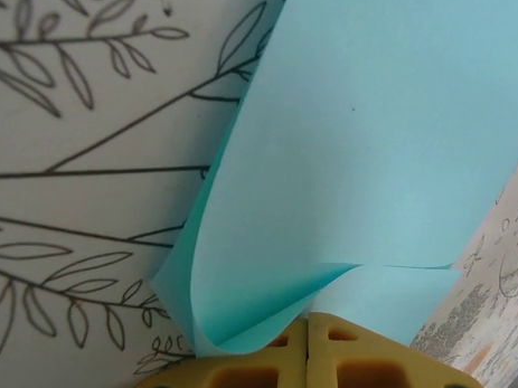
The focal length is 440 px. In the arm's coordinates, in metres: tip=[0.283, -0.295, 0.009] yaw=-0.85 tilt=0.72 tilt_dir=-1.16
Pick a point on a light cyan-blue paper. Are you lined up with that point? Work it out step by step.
Light cyan-blue paper: pixel (438, 28)
Spot straight below the gripper: (300, 330)
Error right in the image: about 0.032 m
Error up in the image: about 0.059 m
Image right, in the arm's axes = (cos(yaw), sin(yaw)) = (cos(-0.85), sin(-0.85)) = (0.660, -0.751)
Image up, in the arm's axes = (-sin(yaw), cos(yaw)) = (0.751, 0.660)
Move = error right * image right + error up * image up = 0.032 * (0.660, -0.751) + 0.059 * (0.751, 0.660) = (0.065, 0.015) m
Goal = tip + move = (0.283, -0.295) + (0.065, 0.015) = (0.348, -0.280) m
Length of the move = sqrt(0.065^2 + 0.015^2) = 0.067 m
Lined up (within 0.02 m)? 0.067 >= 0.02, so no
